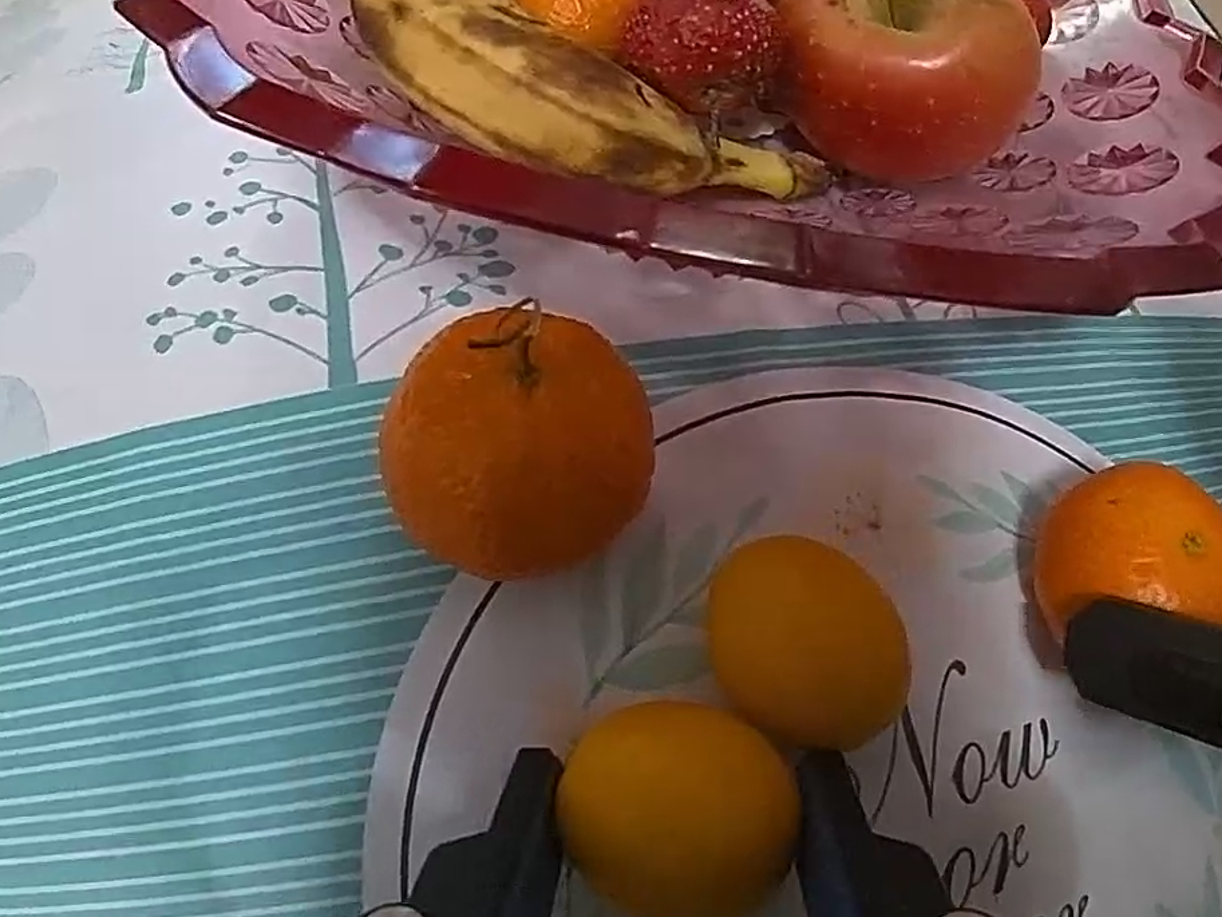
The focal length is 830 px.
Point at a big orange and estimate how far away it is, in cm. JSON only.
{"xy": [518, 445], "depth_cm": 11.8}
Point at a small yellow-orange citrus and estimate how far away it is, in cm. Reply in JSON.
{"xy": [677, 810], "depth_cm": 10.3}
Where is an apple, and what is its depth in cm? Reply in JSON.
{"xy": [909, 56], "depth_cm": 14.7}
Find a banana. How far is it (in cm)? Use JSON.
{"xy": [510, 60], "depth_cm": 13.6}
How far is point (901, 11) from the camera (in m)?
0.147
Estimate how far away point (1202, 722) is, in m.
0.107
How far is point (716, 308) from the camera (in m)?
0.176
